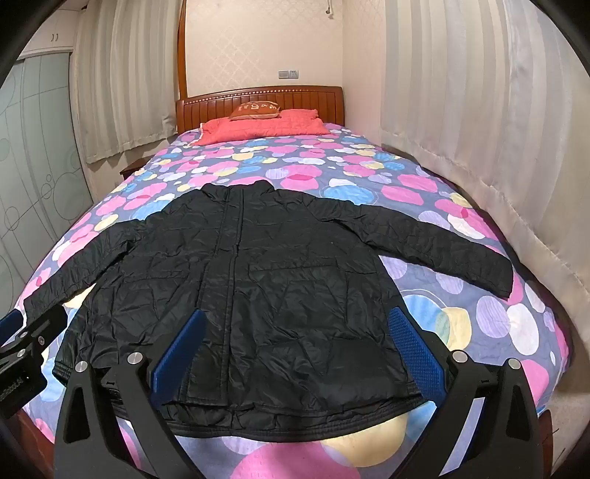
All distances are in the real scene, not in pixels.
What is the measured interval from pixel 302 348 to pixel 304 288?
0.309 feet

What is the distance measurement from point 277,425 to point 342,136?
1499 millimetres

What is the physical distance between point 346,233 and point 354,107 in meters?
1.52

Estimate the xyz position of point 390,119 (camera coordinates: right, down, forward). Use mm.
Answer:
(451, -620, 910)

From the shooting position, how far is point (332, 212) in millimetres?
498

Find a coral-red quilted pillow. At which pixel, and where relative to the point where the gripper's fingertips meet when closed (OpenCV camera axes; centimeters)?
(258, 127), offset (-26.6, -83.7, 122.2)

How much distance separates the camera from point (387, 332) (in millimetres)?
261

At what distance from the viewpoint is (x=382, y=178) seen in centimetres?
72.3

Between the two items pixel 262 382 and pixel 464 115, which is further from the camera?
pixel 464 115

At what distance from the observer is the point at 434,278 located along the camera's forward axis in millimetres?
350

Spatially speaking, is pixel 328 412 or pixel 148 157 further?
pixel 148 157

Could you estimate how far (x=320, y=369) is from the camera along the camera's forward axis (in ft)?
0.72

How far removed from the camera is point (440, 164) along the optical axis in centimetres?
67.1

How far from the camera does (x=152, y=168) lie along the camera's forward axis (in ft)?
3.22

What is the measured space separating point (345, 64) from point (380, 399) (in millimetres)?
2123

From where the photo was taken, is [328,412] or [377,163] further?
[377,163]

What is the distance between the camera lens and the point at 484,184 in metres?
0.47

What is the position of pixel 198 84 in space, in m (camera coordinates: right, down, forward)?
(-0.866, -1.414, 1.452)
